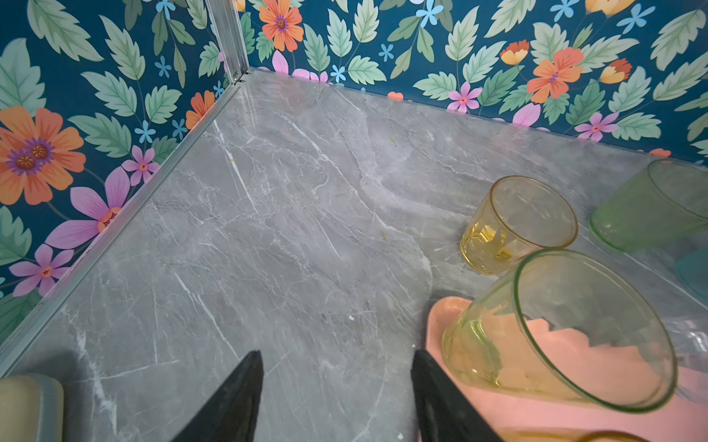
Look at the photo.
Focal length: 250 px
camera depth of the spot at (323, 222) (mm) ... 334
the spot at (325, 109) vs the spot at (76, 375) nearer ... spot at (76, 375)
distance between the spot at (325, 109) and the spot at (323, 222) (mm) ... 236
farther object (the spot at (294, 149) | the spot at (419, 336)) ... spot at (294, 149)
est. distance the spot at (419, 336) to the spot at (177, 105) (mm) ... 519
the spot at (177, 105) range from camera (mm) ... 444
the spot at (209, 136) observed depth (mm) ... 408
